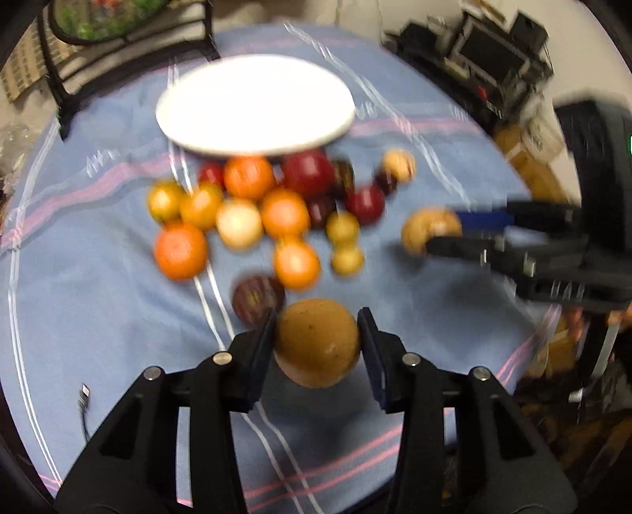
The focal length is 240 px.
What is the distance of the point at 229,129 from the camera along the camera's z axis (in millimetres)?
249

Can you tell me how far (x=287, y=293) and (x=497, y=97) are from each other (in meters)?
1.202

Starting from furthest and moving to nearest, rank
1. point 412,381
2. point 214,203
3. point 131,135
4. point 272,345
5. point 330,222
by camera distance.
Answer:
point 131,135
point 330,222
point 214,203
point 272,345
point 412,381

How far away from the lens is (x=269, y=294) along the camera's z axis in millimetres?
169

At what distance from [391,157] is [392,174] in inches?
1.11

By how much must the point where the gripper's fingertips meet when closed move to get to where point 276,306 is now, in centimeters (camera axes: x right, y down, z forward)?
(-2.8, 0.5, 3.8)

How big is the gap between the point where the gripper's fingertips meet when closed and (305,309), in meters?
0.019

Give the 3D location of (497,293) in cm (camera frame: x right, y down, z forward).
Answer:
(20.9, 4.9, 21.8)

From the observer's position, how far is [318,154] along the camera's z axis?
0.180 metres

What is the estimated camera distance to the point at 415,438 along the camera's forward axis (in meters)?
0.042

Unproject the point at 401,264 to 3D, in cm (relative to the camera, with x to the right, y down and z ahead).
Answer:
(7.9, 1.3, 21.4)

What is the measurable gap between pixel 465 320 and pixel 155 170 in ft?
1.181

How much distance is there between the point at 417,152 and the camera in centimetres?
28.9

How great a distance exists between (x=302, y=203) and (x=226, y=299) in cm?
9.6

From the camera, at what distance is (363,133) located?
0.285 meters

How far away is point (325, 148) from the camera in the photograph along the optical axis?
260mm

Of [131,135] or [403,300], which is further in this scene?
[131,135]

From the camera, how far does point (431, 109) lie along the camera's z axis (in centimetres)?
34.8

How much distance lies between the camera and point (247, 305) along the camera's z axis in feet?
0.540

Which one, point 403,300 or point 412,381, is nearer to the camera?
point 412,381

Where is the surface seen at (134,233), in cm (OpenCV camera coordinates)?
(-17.1, -1.6, 18.3)

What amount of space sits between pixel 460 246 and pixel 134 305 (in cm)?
24.3

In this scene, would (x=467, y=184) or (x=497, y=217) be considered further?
(x=467, y=184)

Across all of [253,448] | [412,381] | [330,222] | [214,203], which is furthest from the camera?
[330,222]

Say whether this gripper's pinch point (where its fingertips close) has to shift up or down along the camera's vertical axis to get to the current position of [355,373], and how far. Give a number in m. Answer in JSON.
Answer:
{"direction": "down", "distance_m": 0.058}

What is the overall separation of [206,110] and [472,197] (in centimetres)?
37.4

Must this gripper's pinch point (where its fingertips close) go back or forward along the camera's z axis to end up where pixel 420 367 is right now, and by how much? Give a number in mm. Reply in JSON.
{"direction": "back", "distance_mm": 61}
